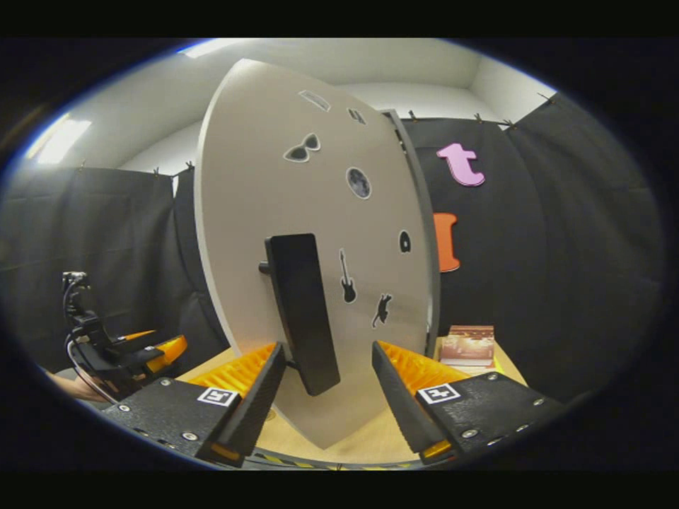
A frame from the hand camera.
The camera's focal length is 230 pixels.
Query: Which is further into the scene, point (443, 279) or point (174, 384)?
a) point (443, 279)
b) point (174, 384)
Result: a) point (443, 279)
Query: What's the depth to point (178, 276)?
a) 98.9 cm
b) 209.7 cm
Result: a) 98.9 cm
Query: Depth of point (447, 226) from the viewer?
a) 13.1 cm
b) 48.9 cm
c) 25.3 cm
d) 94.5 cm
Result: d) 94.5 cm
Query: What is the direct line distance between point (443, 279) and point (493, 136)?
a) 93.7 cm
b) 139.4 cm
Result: a) 93.7 cm
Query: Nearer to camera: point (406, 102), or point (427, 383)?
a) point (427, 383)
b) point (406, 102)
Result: a) point (427, 383)
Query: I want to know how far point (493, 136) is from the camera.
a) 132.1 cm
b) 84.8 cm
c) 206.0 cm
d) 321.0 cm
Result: b) 84.8 cm
